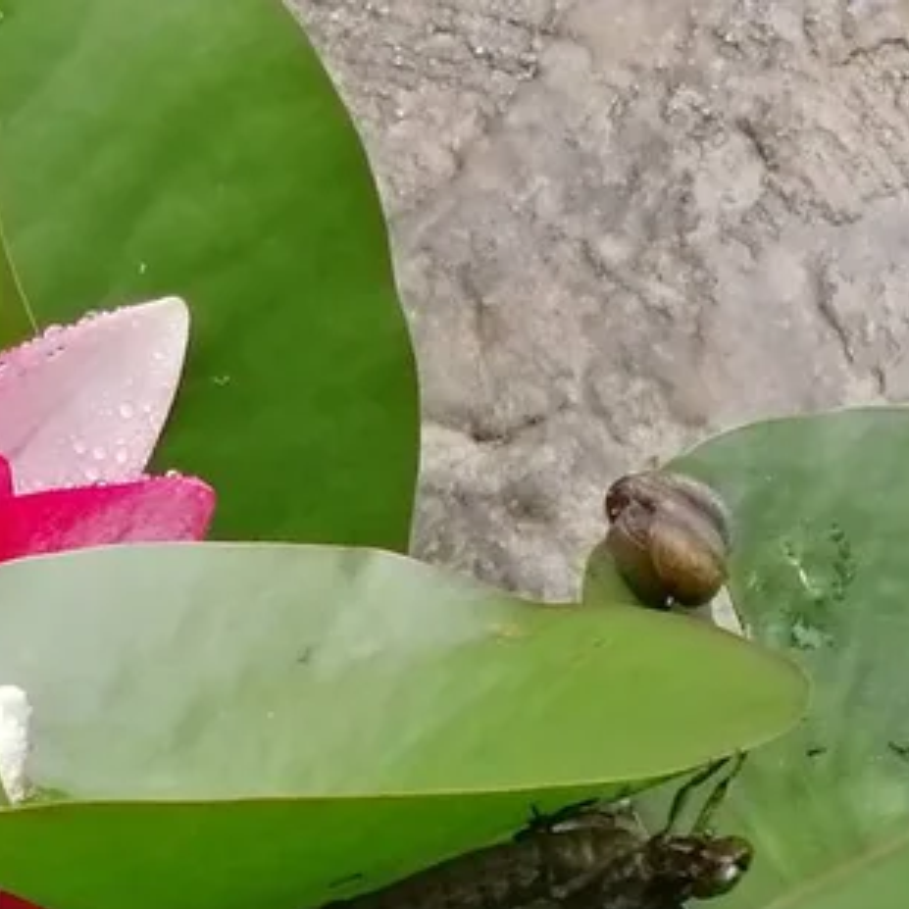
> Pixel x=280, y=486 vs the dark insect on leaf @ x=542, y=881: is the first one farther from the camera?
yep
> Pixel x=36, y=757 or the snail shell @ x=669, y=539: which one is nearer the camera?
pixel x=36, y=757
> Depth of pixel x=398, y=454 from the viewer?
33.7 centimeters
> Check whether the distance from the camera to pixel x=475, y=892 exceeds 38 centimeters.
nope
